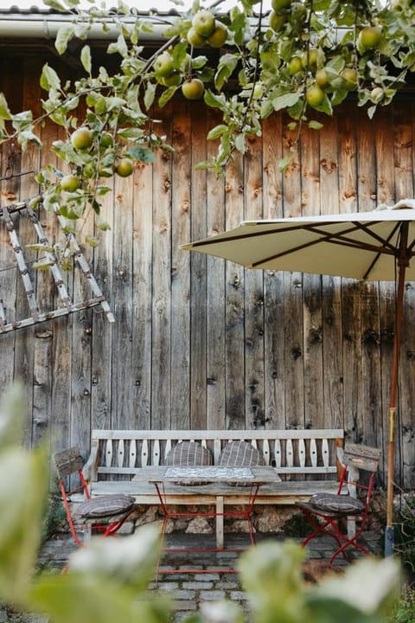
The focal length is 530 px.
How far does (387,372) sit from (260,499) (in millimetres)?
1523

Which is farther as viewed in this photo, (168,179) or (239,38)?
(168,179)

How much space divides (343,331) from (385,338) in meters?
0.36

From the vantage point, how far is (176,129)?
454 cm

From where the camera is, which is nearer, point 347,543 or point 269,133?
point 347,543

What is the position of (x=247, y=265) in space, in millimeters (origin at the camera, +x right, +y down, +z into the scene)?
(300, -345, 3941)

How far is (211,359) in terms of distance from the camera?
4.35 m

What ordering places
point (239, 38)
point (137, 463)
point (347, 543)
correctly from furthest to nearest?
point (137, 463)
point (347, 543)
point (239, 38)

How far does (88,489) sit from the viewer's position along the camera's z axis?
155 inches

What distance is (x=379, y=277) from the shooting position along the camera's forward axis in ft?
13.6

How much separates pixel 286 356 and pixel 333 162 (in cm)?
174

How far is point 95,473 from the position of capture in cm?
414

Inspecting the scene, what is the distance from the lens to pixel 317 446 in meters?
4.39

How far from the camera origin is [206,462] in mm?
4148

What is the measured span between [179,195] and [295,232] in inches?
55.5

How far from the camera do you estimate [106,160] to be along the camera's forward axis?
1340 millimetres

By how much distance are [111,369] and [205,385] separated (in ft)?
2.54

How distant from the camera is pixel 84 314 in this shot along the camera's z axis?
434 centimetres

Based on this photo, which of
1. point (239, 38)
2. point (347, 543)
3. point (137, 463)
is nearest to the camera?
point (239, 38)

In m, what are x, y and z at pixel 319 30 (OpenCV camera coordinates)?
(0.33, -0.84, 1.58)

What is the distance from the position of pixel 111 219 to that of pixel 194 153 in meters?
0.91

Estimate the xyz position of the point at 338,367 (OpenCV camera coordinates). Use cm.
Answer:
(109, 46, 440)

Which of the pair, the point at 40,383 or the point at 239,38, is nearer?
the point at 239,38
